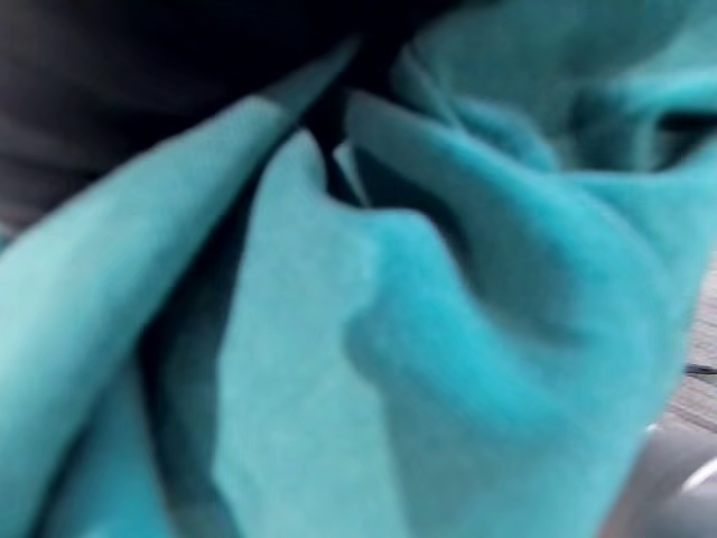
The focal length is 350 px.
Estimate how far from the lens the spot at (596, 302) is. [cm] 7.5 cm, roughly.
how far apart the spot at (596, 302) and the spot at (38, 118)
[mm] It's about 133 mm.
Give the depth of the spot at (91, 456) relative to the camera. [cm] 6.3 cm.
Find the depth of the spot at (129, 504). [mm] I'd estimate 64 mm.
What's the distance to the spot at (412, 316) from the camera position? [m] Its depth is about 0.076 m.
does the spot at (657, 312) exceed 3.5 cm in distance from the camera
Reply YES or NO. YES
